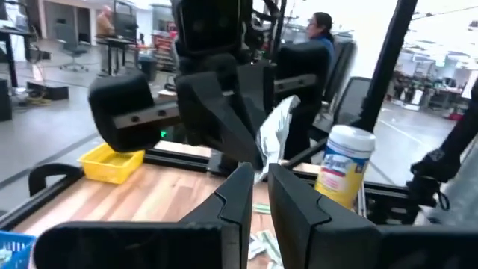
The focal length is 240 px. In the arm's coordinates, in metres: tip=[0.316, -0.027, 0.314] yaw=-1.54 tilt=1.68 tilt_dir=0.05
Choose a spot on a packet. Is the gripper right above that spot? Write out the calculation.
Packet: at (278, 128)
Spot straight below the gripper: below the image
Offset right in the image ≈ 0.008 m
Offset up in the image ≈ 0.033 m
Image right, in the arm's axes = (cos(yaw), sin(yaw)) = (cos(-1.54), sin(-1.54)) = (0.031, -1.000)
Image up, in the arm's axes = (-sin(yaw), cos(yaw)) = (1.000, 0.031)
Move = offset right * image right + offset up * image up = 0.008 * (0.031, -1.000) + 0.033 * (1.000, 0.031) = (0.033, -0.007) m
Target = tip + move = (0.316, -0.027) + (0.033, -0.007) = (0.349, -0.034) m
Length of the move = sqrt(0.033^2 + (-0.007)^2) = 0.034 m
Lined up (within 0.02 m)? 0.034 >= 0.02, so no
